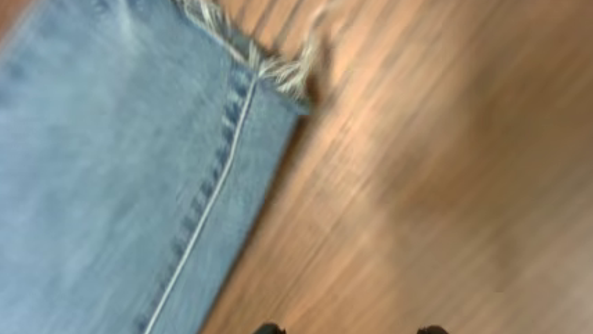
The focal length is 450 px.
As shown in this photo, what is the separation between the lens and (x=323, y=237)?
0.624 ft

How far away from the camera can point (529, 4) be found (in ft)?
0.487

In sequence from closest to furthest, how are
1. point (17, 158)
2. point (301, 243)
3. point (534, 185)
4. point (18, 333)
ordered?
1. point (534, 185)
2. point (301, 243)
3. point (17, 158)
4. point (18, 333)

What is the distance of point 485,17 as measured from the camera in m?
0.154

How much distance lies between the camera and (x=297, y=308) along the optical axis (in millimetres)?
201

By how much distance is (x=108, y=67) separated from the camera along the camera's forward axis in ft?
0.676

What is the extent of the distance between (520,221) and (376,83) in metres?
0.076

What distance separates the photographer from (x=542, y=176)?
15.7cm

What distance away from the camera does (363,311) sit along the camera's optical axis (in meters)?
0.191

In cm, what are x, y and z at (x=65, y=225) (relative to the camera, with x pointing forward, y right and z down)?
(23.2, -11.1, 2.9)

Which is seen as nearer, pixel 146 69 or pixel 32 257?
pixel 146 69

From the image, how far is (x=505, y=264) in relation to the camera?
0.168 meters

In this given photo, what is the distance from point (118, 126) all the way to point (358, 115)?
4.28 inches

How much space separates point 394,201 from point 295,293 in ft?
0.203

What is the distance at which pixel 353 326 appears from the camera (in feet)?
0.636

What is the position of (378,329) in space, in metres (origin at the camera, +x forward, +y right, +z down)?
(0.190, 0.036, 0.071)

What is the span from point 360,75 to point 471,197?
64mm

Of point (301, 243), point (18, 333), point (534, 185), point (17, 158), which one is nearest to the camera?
point (534, 185)

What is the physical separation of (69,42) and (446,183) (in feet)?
0.565

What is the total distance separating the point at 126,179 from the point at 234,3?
0.094 meters

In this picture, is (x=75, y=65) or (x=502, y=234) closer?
(x=502, y=234)

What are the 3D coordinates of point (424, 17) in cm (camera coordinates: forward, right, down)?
(16.1, 4.7, -5.4)

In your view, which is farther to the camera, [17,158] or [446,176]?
[17,158]
